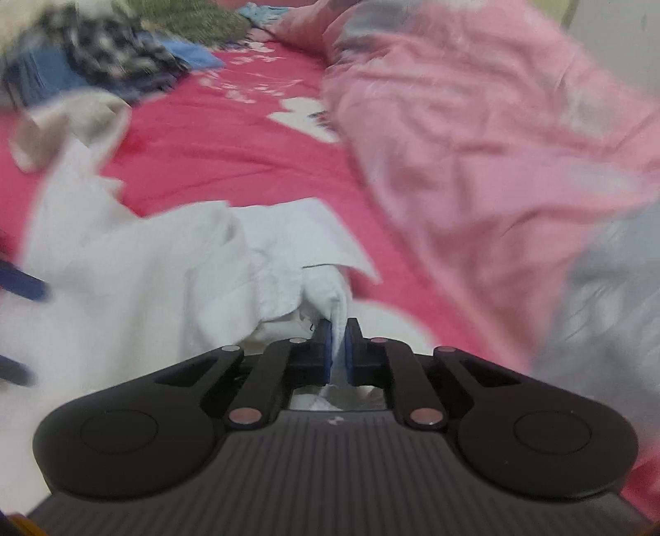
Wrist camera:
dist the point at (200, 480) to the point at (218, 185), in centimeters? Around 26 cm
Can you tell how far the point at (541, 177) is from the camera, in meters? Around 0.24 m
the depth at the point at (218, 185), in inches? Around 10 in
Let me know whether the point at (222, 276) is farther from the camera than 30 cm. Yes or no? No
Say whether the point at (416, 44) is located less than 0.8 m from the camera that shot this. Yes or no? Yes
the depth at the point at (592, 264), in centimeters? Around 18 cm
